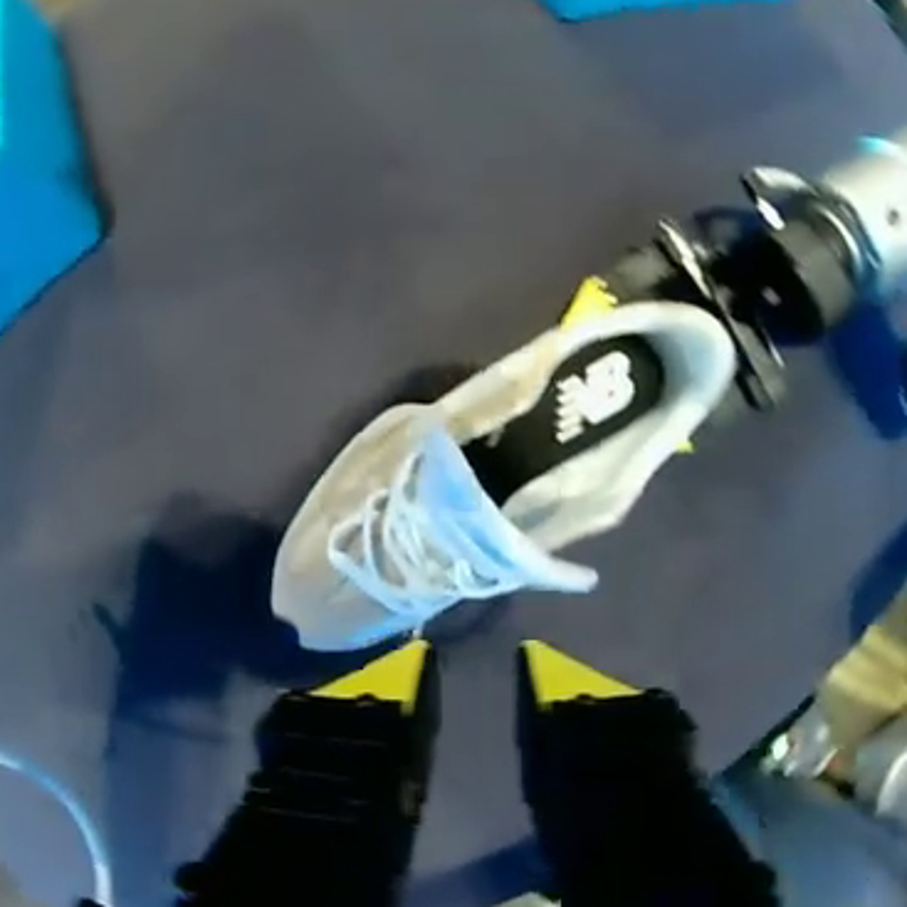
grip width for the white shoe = 0.11 meters
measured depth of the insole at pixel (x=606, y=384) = 0.30 meters
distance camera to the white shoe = 0.23 meters
